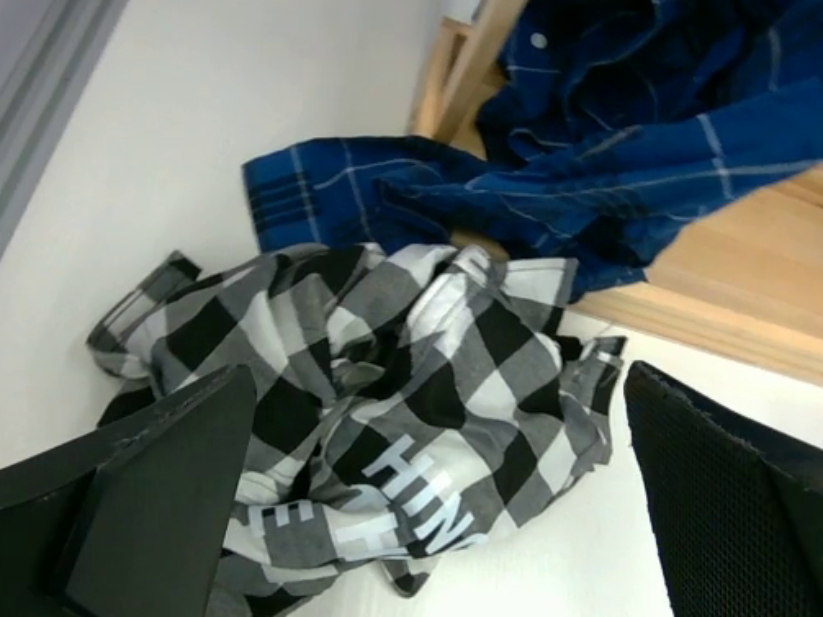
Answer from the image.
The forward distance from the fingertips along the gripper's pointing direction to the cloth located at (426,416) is 10.3 centimetres.
